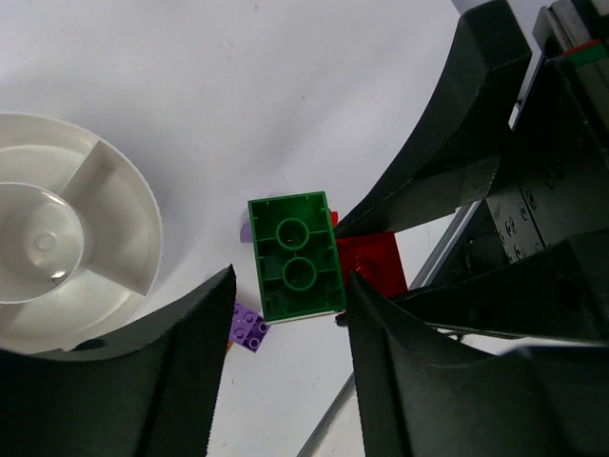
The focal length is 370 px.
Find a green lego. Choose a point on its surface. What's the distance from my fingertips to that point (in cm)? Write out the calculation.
Where the fingertips would meet: at (288, 275), depth ≈ 14.9 cm
Green lego: at (295, 245), depth ≈ 15.1 cm
Forward = object depth − fingertip depth = 15.1 − 14.9 = 0.2 cm
Right of the fingertips ≈ 0.3 cm
Down from the fingertips ≈ -1.2 cm
Straight-line distance = √(forward² + right² + down²) = √(0.2² + 0.3² + (-1.2)²) = 1.3 cm
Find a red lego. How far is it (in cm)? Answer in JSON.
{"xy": [371, 256], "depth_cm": 16.6}
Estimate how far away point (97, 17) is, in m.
0.311
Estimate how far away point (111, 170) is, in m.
0.279
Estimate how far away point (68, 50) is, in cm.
30.1
